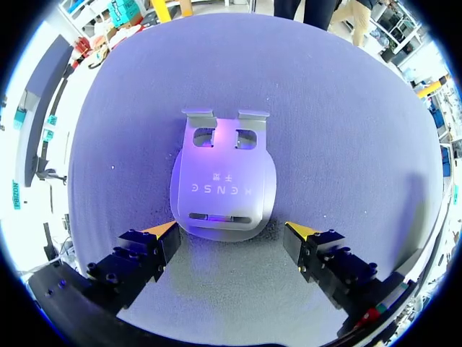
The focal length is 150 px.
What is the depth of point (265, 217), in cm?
11.3
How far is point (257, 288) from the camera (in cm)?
10.7
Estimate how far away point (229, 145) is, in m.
0.102
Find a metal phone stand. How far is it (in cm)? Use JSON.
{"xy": [224, 181], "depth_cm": 9.9}
